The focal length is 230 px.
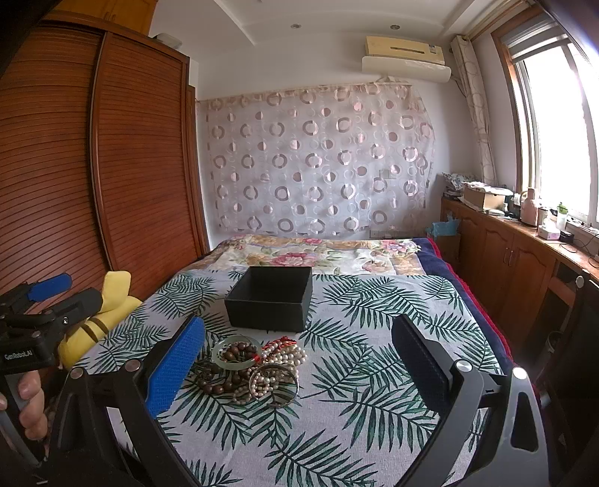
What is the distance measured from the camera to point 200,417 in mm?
203

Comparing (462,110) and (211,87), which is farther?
(211,87)

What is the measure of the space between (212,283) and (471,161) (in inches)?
98.41

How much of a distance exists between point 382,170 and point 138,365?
7.287 ft

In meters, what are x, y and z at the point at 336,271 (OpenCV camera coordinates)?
(0.190, 0.097, 1.162)

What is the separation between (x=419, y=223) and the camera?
2.04 m

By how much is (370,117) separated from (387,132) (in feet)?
0.70

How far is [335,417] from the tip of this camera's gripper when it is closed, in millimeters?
168

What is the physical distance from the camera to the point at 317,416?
209 mm

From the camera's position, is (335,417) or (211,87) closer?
(335,417)

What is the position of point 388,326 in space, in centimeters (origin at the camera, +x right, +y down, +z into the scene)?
(14.5, 11.8, 33.8)

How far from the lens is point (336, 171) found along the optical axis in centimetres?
204.1

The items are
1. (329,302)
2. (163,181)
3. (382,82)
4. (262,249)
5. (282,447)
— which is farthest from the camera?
(382,82)

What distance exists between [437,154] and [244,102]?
77.38 inches

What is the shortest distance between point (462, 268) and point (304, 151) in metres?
1.75

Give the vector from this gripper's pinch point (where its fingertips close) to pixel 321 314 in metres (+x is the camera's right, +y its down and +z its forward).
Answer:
(0.038, 0.070, 0.259)

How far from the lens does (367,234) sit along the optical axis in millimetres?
2210

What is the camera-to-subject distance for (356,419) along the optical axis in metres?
0.20

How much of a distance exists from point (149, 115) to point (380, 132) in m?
1.85

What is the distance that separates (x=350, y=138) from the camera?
1.90 m

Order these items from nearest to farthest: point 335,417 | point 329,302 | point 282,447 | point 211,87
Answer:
1. point 282,447
2. point 335,417
3. point 329,302
4. point 211,87

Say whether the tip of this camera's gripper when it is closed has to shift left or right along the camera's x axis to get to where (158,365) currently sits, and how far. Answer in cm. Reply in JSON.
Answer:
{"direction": "left", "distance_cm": 5.3}

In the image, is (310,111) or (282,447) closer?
(282,447)

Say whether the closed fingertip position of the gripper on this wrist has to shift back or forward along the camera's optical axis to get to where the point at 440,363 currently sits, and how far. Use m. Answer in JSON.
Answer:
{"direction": "back", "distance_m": 0.065}

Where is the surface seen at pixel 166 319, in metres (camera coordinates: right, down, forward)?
(-0.261, 0.131, 0.388)

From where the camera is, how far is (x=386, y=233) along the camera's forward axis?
2.16 m

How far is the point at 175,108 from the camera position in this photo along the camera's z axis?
1060mm
